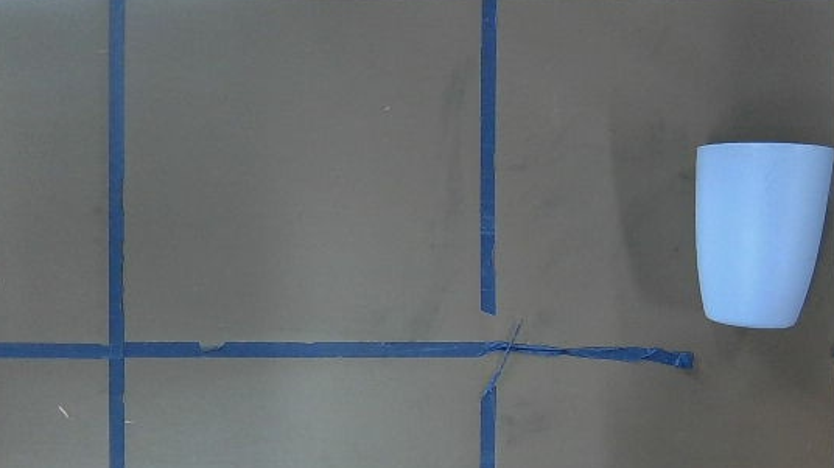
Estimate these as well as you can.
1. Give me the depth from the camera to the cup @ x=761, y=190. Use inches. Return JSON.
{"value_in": 16.1}
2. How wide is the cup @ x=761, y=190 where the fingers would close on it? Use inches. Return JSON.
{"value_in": 2.7}
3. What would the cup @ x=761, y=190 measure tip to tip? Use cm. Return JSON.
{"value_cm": 10.5}
